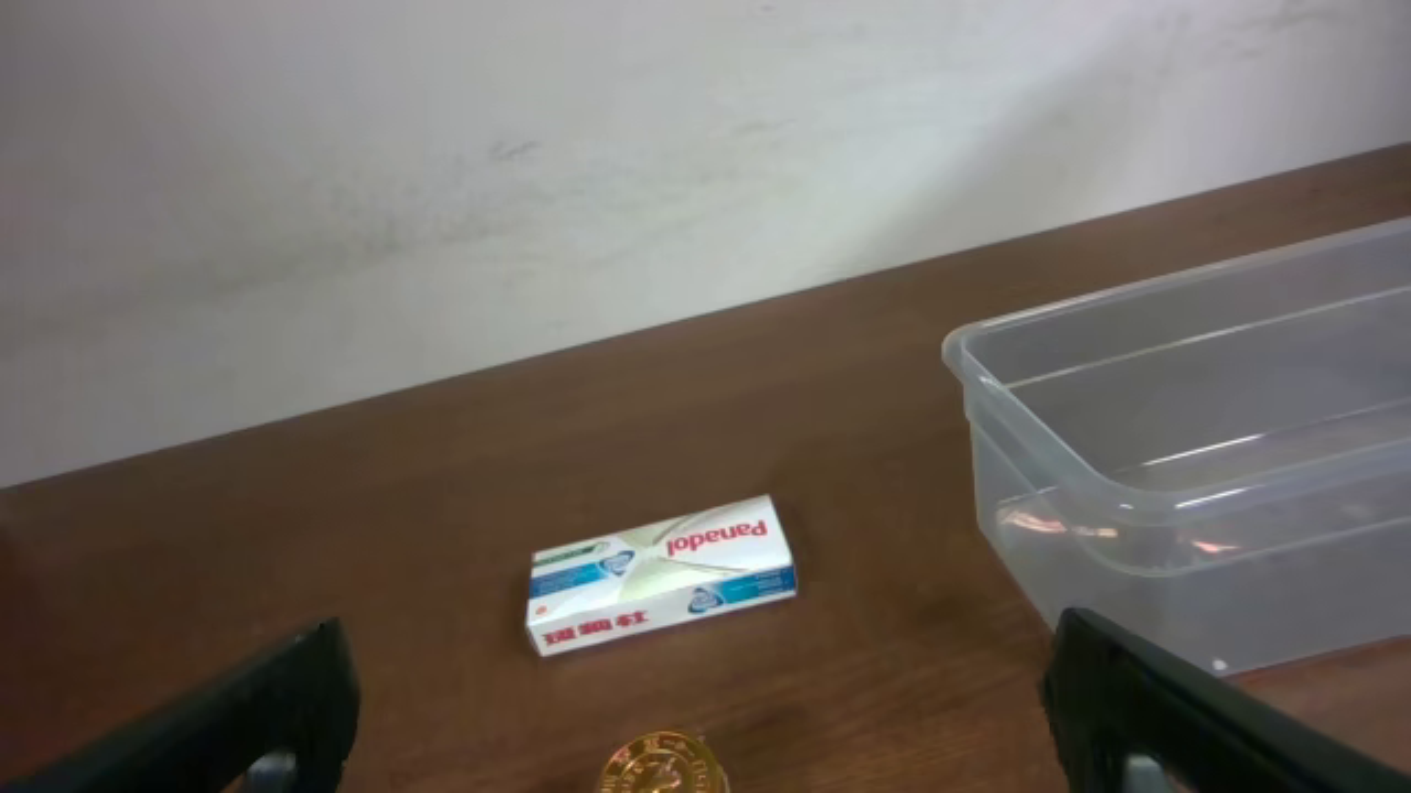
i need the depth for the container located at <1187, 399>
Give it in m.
0.332 meters.
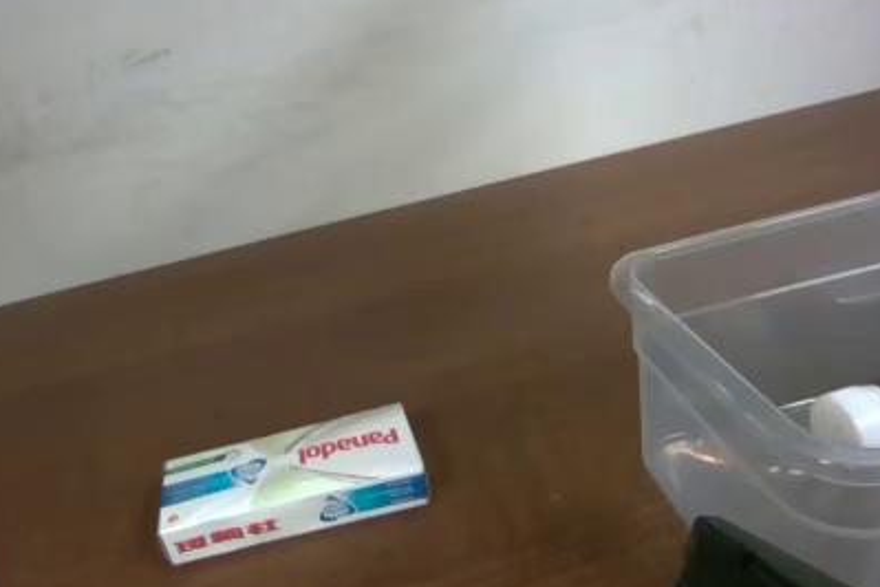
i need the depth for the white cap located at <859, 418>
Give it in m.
0.280 meters.
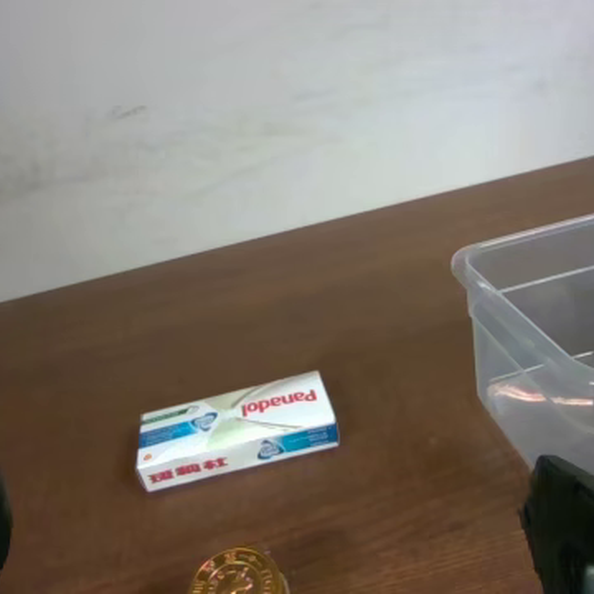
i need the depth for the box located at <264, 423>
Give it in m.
0.326 meters.
